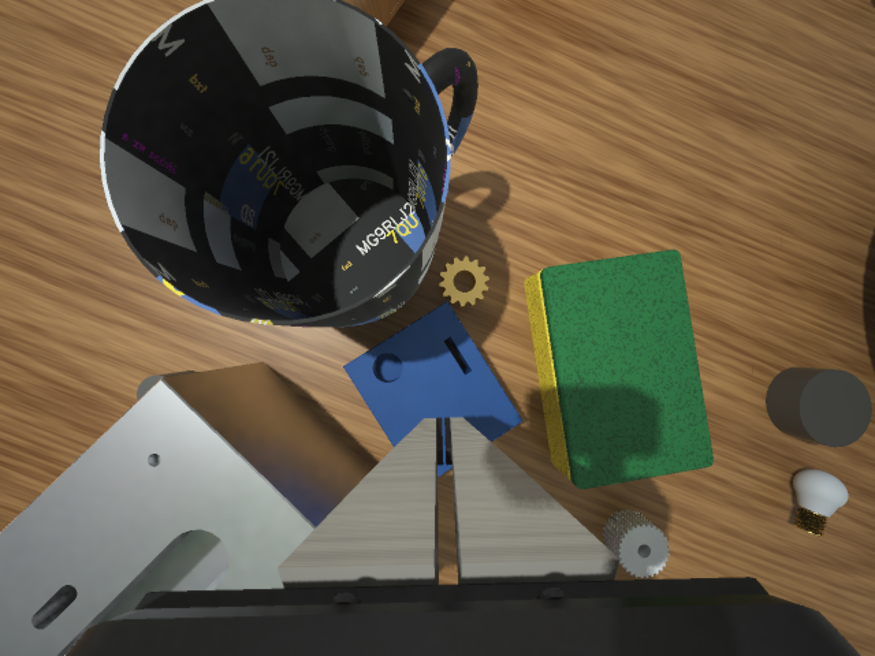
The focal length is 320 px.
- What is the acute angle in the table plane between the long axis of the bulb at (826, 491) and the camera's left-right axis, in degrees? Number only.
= 72
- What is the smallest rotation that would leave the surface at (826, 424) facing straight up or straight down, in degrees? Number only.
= 0
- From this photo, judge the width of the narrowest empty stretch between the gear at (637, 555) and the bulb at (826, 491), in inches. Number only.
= 3.2
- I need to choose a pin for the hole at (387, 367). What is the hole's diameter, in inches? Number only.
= 0.6
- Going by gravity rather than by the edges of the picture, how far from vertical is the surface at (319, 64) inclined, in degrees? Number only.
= 0
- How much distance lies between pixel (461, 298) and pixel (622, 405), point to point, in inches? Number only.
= 3.8
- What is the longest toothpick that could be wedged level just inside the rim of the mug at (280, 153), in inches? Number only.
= 3.6
